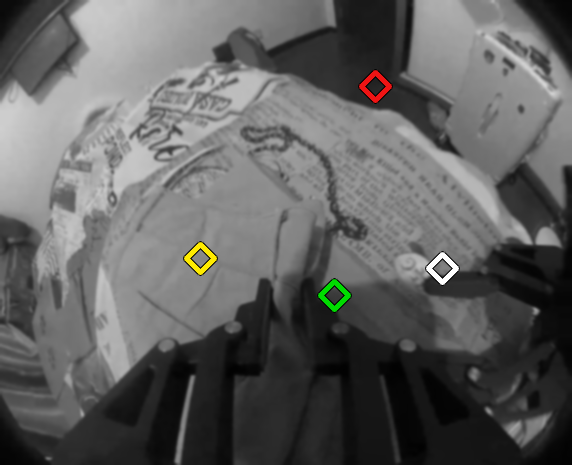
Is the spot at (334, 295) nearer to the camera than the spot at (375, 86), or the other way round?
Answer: The spot at (334, 295)
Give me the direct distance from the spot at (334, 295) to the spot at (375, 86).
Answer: Roughly 54.8 inches
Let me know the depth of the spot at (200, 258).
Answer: Roughly 5.7 inches
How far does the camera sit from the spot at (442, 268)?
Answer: Roughly 6.0 inches
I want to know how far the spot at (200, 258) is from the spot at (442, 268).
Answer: Roughly 7.6 inches
